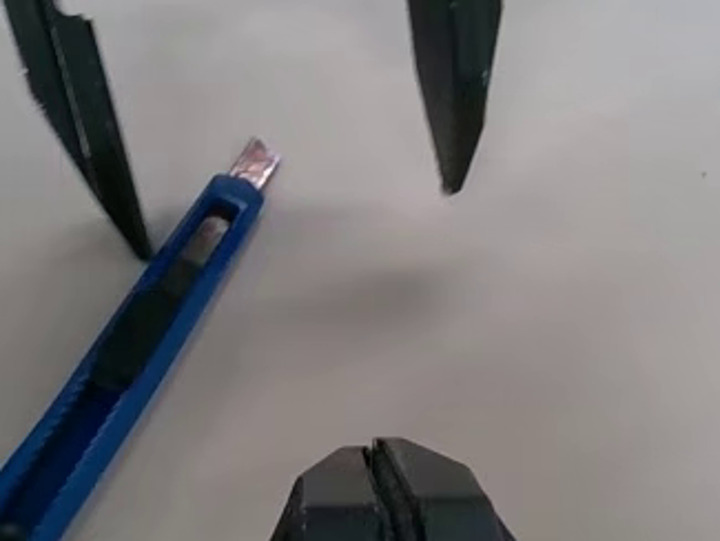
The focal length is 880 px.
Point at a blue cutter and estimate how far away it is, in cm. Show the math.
Location: (7, 539)
Endpoints: (75, 370), (140, 413)
Apparent span = √((140 − 75)² + (413 − 370)²) = 78 px
True span ≈ 1.5 cm
Depth = focal length × true span / apparent span = 880 × 1.5 / 78 = 16.9 cm
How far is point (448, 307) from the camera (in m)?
0.205
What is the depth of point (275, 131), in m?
0.224
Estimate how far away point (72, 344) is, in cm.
18.1
